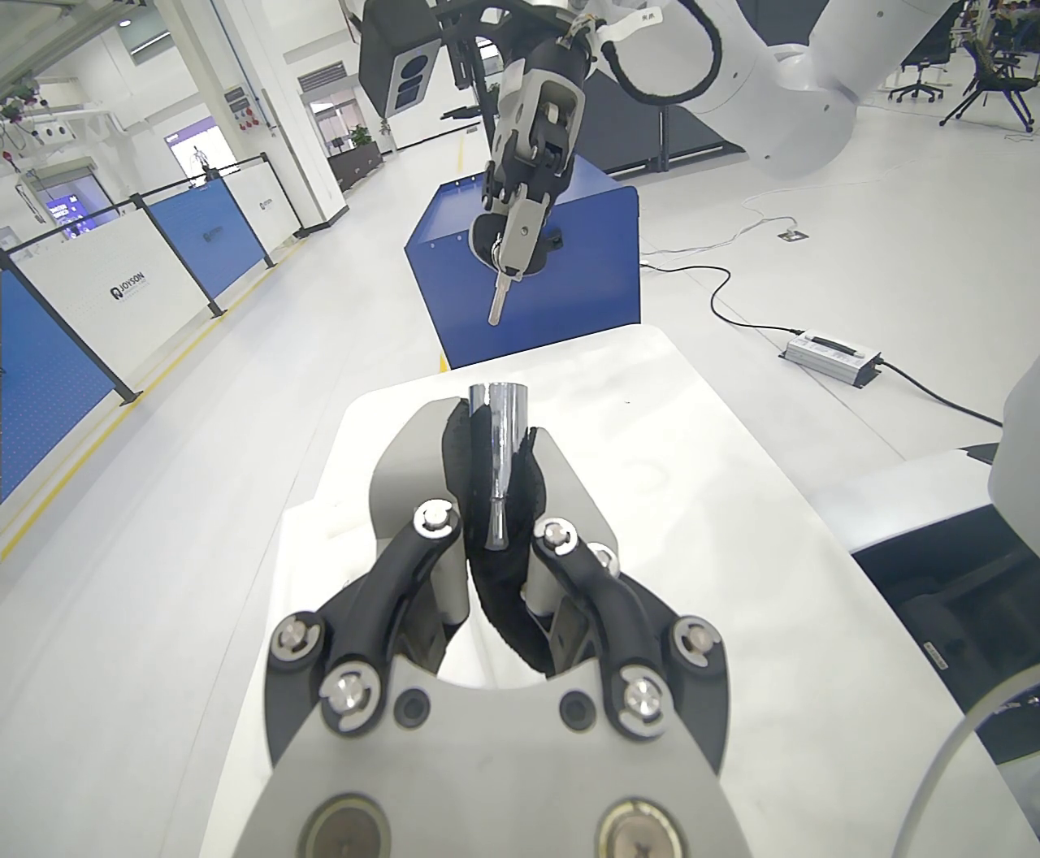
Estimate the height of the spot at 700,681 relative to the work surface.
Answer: 284 mm
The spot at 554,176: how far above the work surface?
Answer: 323 mm
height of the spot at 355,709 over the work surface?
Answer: 303 mm
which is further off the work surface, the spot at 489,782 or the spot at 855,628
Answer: The spot at 489,782
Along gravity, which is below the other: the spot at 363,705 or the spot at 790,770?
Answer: The spot at 790,770
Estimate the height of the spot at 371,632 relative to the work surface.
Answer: 304 mm
